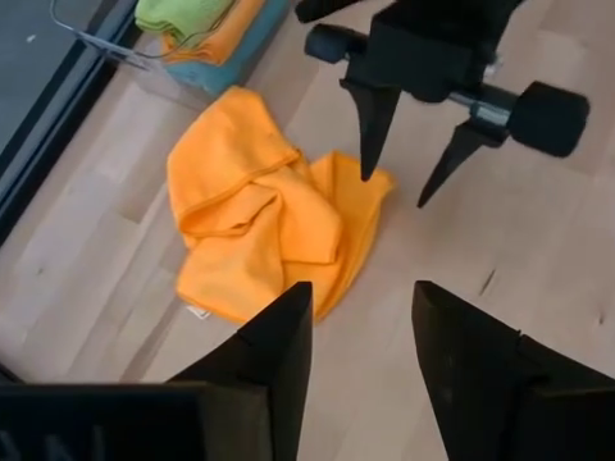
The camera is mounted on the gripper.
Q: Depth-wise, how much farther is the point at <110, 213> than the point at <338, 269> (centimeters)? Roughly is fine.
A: 9
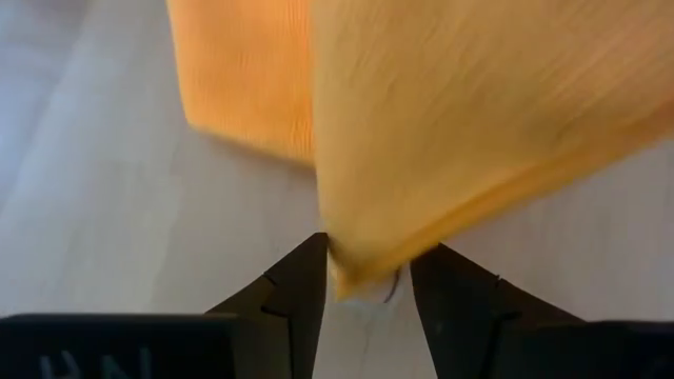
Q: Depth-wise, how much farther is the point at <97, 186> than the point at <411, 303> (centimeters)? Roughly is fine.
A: 3
